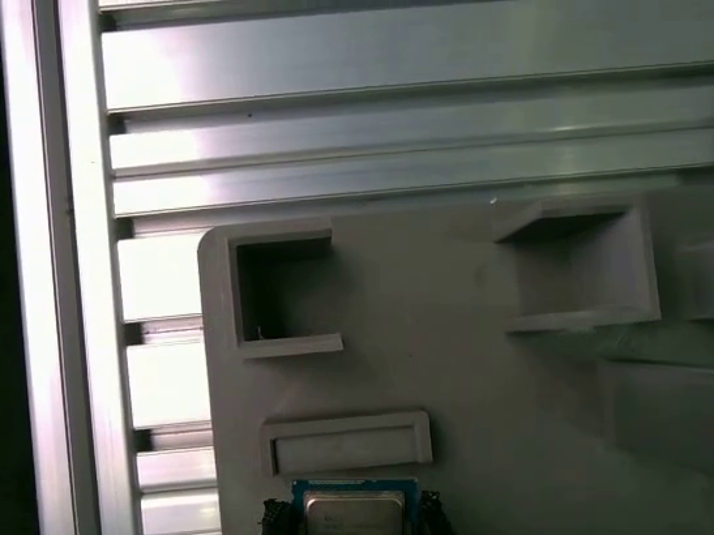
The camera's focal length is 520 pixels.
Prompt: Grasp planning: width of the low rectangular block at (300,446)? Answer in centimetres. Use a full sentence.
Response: The breadth of the low rectangular block at (300,446) is about 1.7 cm.

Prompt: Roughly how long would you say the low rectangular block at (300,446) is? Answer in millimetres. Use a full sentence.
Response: Along its longest axis, the low rectangular block at (300,446) measures 57 mm.

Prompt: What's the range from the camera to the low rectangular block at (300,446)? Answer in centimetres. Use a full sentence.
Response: Looking through the camera, the low rectangular block at (300,446) is about 17.6 cm away.

